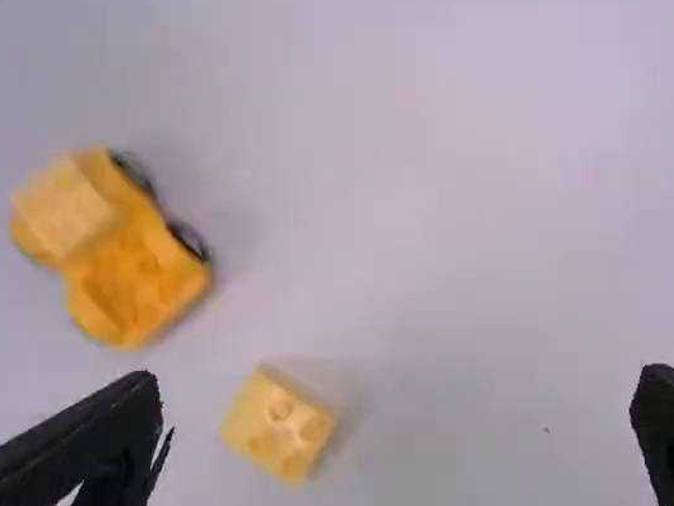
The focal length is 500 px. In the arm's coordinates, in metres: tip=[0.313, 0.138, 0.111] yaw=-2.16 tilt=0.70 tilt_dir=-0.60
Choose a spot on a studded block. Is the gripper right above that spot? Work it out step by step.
Studded block: pixel (278, 423)
Where the gripper would land: (399, 364)
Error right in the image ≈ -0.053 m
Error up in the image ≈ -0.023 m
Image right, in the arm's axes = (cos(yaw), sin(yaw)) = (cos(-2.16), sin(-2.16)) = (-0.556, -0.831)
Image up, in the arm's axes = (-sin(yaw), cos(yaw)) = (0.831, -0.556)
Move = error right * image right + error up * image up = -0.053 * (-0.556, -0.831) + (-0.023) * (0.831, -0.556) = (0.010, 0.057) m
Goal = tip + move = (0.313, 0.138) + (0.010, 0.057) = (0.323, 0.195) m
Distance to move = sqrt(0.010^2 + 0.057^2) = 0.058 m
Lined up (within 0.02 m)? 0.058 >= 0.02, so no
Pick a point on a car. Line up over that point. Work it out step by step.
Car: pixel (129, 267)
Where the gripper would land: (399, 364)
Error right in the image ≈ -0.124 m
Error up in the image ≈ 0.046 m
Image right, in the arm's axes = (cos(yaw), sin(yaw)) = (cos(-2.16), sin(-2.16)) = (-0.556, -0.831)
Image up, in the arm's axes = (-sin(yaw), cos(yaw)) = (0.831, -0.556)
Move = error right * image right + error up * image up = -0.124 * (-0.556, -0.831) + 0.046 * (0.831, -0.556) = (0.107, 0.077) m
Goal = tip + move = (0.313, 0.138) + (0.107, 0.077) = (0.420, 0.215) m
Distance to move = sqrt(0.107^2 + 0.077^2) = 0.132 m
Lined up before the move (within 0.02 m)? 0.132 >= 0.02, so no
